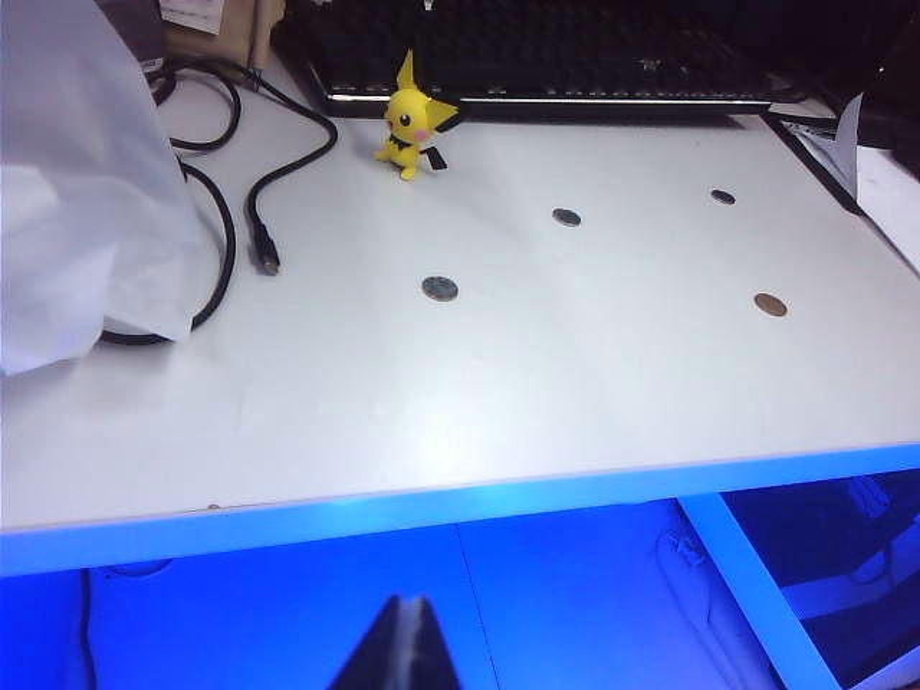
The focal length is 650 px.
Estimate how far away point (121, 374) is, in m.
0.250
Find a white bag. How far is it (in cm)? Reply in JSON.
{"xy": [72, 189], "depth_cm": 27.8}
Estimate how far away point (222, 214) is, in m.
0.325
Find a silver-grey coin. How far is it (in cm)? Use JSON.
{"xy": [442, 288], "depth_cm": 33.4}
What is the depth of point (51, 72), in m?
0.295
